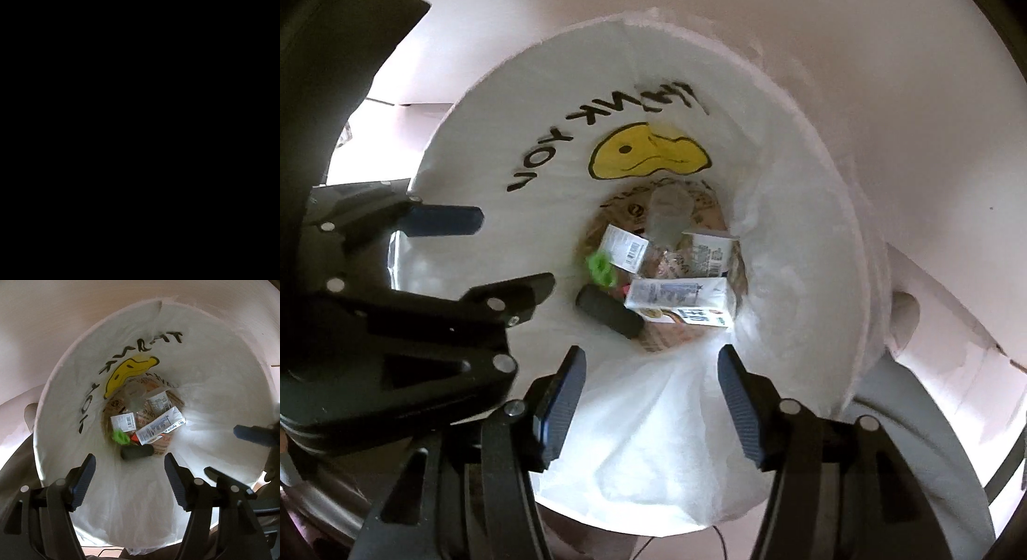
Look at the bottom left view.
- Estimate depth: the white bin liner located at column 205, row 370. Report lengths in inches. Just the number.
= 5.9
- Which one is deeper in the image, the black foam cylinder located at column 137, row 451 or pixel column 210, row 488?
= black foam cylinder located at column 137, row 451
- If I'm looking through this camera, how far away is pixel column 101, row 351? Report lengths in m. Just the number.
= 0.088
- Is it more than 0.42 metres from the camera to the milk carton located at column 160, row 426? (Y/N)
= N
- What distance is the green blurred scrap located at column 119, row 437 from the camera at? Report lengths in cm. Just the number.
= 30.6
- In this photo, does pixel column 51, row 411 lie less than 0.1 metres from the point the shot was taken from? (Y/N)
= Y
